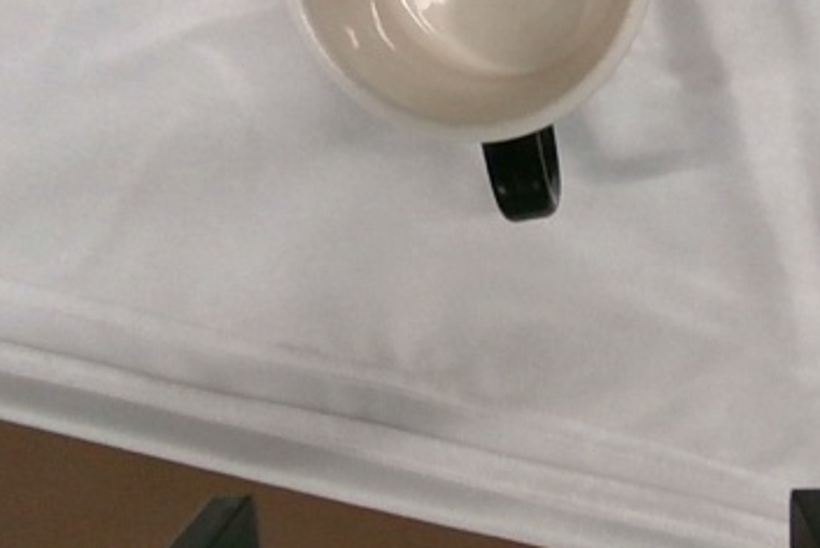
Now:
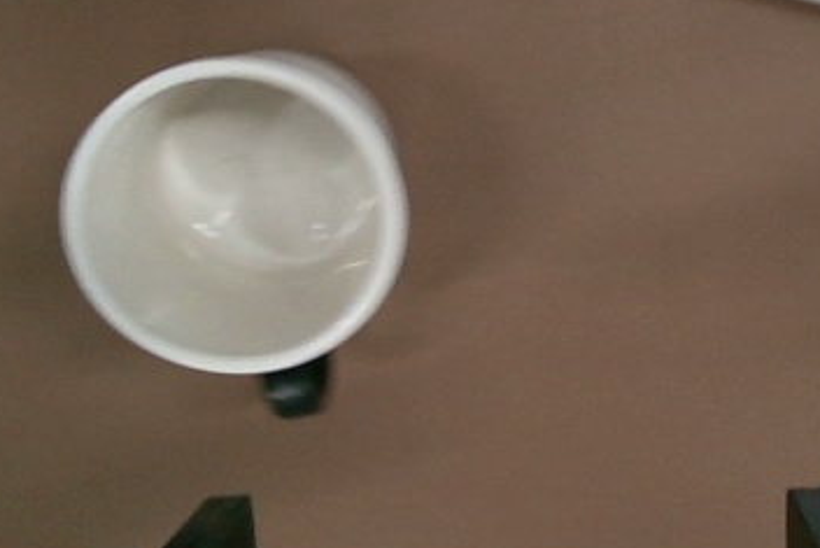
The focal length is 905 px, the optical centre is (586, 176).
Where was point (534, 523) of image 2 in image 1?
out of view
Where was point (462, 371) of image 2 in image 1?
out of view
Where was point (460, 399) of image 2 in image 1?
out of view
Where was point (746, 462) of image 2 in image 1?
out of view
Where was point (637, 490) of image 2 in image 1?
out of view
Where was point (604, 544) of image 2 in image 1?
out of view
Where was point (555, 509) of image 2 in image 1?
out of view
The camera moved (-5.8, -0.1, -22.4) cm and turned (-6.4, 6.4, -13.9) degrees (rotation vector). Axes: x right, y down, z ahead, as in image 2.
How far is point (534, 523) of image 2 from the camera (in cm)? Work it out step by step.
Match in image 1: out of view, so can't triangulate
Depth ≈ 40.1 cm
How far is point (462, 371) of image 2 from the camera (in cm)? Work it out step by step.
Match in image 1: out of view, so can't triangulate
Depth ≈ 38.0 cm
